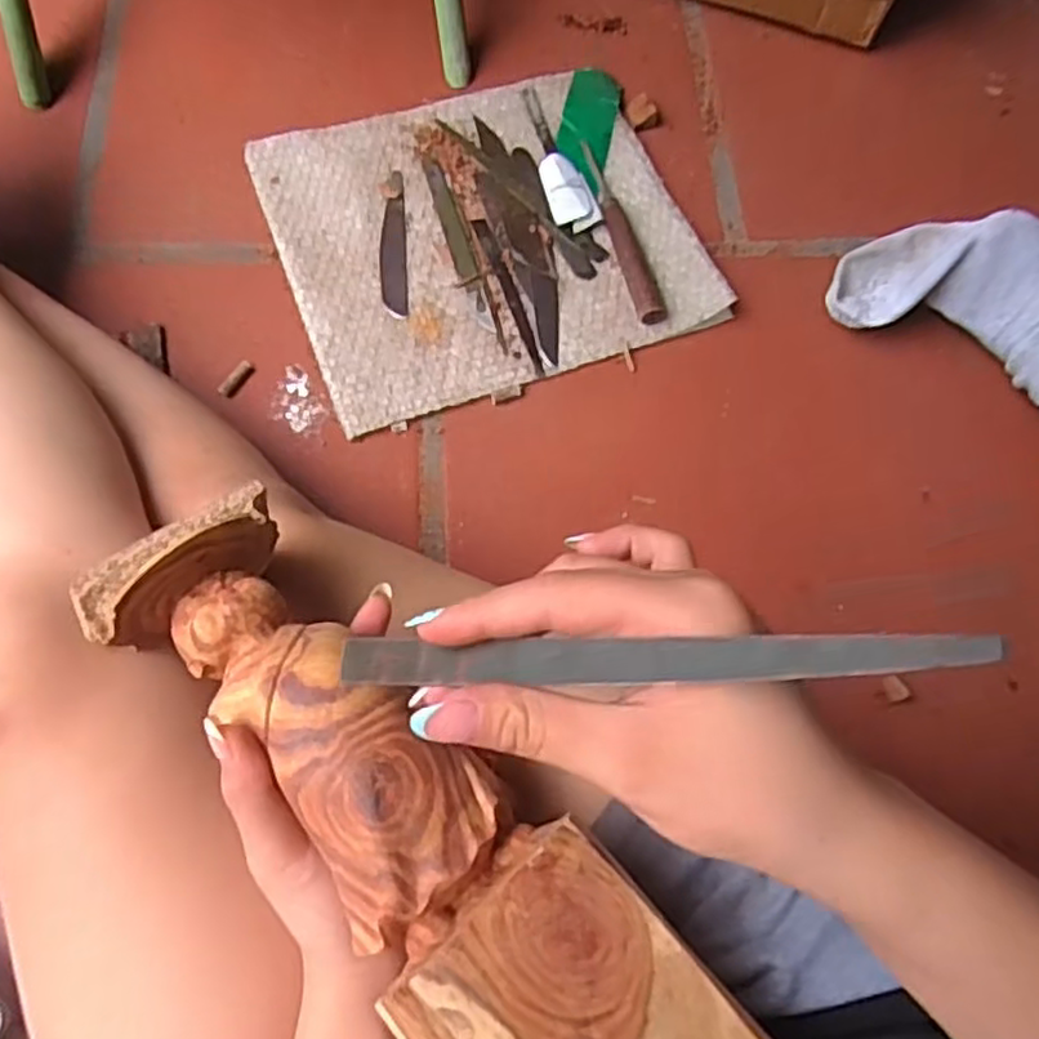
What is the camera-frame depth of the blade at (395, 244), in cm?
64.7
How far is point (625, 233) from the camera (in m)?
0.650
